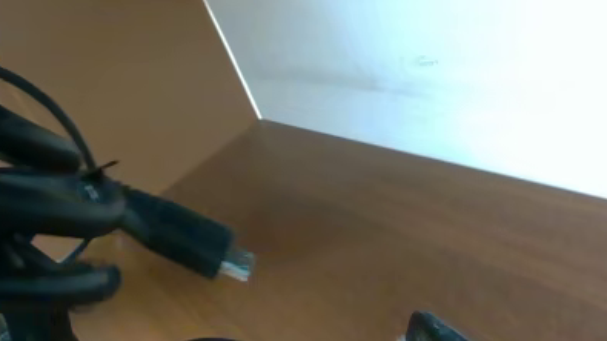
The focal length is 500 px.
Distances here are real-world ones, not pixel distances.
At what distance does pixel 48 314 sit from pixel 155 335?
673mm

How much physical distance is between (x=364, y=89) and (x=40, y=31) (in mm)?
567

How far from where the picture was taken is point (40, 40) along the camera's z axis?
818 millimetres

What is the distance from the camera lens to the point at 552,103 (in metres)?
0.60

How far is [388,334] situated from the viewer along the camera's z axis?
1.895 feet

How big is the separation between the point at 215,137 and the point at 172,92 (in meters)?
0.15

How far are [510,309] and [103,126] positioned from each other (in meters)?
0.74

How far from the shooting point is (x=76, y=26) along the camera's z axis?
853 millimetres

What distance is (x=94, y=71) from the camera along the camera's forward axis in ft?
2.93

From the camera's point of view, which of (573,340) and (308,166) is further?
(308,166)

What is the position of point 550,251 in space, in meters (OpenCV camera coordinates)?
(0.275, 0.090, 0.596)

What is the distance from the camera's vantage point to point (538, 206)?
0.66 m

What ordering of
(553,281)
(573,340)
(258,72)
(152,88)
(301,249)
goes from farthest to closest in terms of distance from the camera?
1. (258,72)
2. (152,88)
3. (301,249)
4. (553,281)
5. (573,340)

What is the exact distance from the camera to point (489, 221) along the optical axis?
2.180ft

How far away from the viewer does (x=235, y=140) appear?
3.709 feet

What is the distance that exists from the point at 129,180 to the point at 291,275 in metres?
0.45

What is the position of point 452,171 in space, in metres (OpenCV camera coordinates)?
(0.219, 0.001, 0.774)

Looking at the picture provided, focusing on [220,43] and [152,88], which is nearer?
[152,88]

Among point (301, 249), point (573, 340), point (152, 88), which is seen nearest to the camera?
point (573, 340)

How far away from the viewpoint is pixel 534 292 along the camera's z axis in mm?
561

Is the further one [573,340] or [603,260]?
[603,260]

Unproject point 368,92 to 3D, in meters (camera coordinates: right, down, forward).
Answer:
(0.103, -0.127, 0.830)

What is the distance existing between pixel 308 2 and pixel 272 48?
172 mm
